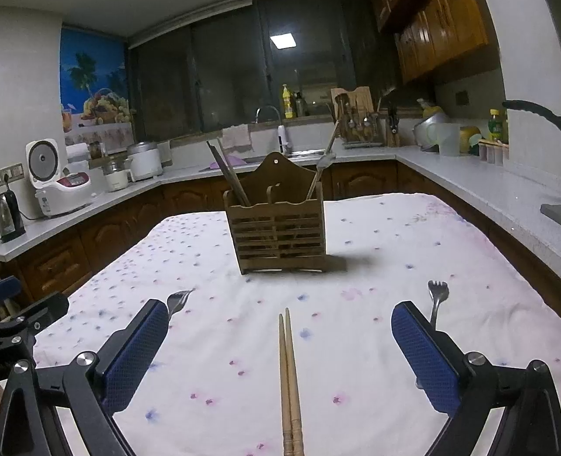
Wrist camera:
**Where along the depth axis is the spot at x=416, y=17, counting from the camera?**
1.018 m

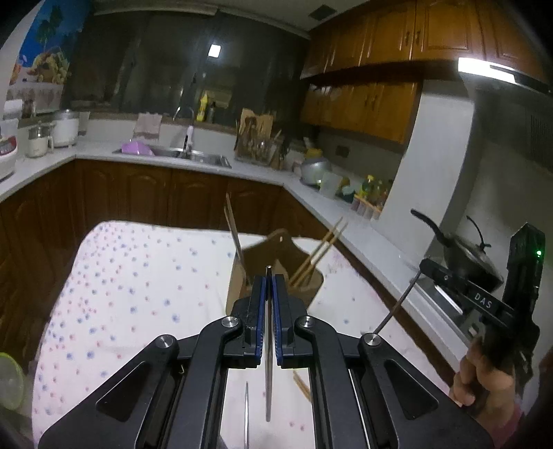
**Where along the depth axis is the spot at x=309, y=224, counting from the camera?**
1.054 m

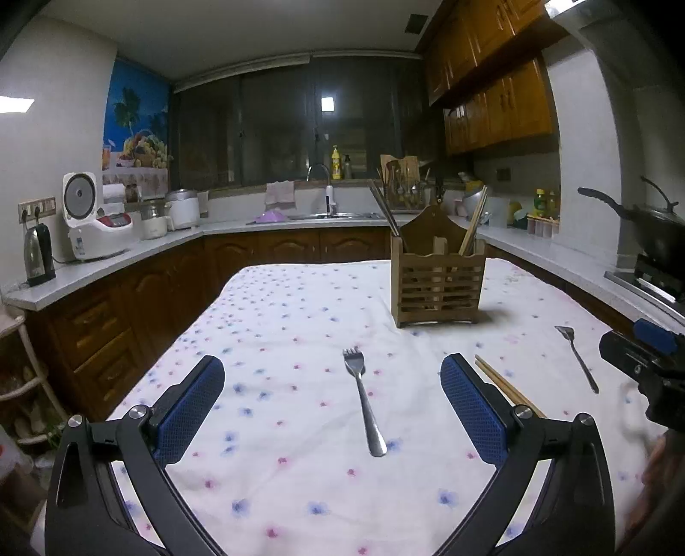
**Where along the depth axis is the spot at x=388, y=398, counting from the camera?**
0.251 m

